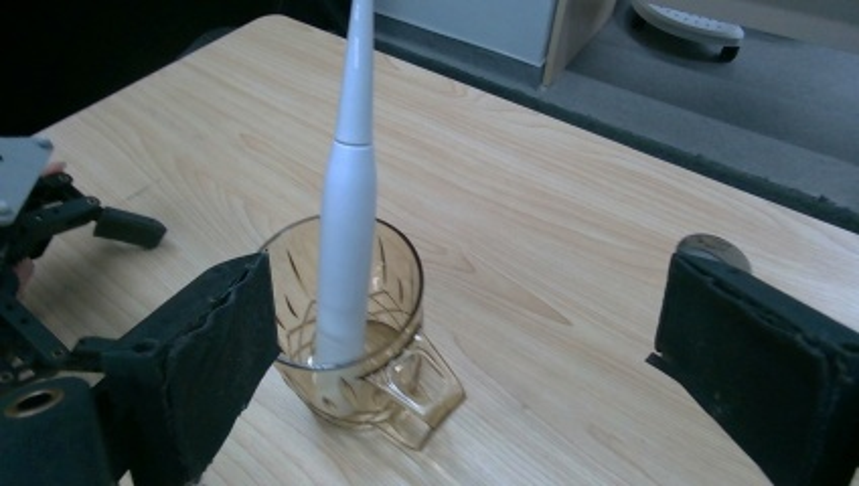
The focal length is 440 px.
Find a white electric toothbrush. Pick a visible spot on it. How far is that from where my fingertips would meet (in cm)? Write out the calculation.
Where the fingertips would meet: at (463, 276), depth ≈ 11.2 cm
White electric toothbrush: at (347, 217), depth ≈ 18.1 cm
Forward = object depth − fingertip depth = 18.1 − 11.2 = 6.9 cm
Right of the fingertips ≈ -4.2 cm
Down from the fingertips ≈ -1.9 cm
Straight-line distance = √(forward² + right² + down²) = √(6.9² + (-4.2)² + (-1.9)²) = 8.3 cm
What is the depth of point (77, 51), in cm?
118.4
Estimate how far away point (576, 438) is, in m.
0.238
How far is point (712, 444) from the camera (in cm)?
23.6
